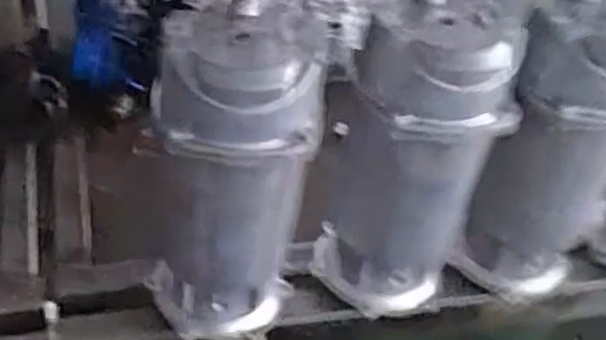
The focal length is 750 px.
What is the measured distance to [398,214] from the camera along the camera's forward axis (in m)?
0.676

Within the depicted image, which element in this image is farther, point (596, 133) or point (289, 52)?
point (596, 133)

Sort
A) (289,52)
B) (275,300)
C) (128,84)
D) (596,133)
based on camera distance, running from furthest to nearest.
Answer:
(128,84)
(275,300)
(596,133)
(289,52)

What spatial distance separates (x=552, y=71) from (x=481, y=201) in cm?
14.2

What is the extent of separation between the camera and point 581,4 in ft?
2.193

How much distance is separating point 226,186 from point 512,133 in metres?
0.250

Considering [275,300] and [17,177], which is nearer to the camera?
[275,300]

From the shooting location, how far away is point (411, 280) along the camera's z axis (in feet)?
2.462

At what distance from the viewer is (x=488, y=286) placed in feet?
2.553

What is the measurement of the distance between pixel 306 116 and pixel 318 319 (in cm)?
25.7

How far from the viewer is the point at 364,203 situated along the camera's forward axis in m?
0.681

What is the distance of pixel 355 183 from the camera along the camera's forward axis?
26.24 inches

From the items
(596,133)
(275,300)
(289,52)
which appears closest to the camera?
(289,52)

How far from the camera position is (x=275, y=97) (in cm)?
53.8

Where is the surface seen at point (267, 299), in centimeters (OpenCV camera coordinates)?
(-3.5, 12.8, 73.9)

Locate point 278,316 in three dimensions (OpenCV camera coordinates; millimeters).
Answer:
(-25, 144, 737)

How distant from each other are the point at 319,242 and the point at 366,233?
114 mm

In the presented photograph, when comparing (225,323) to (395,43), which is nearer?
(395,43)

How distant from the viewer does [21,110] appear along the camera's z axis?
34.45 inches

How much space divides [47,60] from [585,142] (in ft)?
2.248

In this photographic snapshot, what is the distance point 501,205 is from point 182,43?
0.347 m

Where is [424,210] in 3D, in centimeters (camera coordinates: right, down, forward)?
(10.6, 3.6, 67.3)

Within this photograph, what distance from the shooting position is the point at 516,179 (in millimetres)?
700
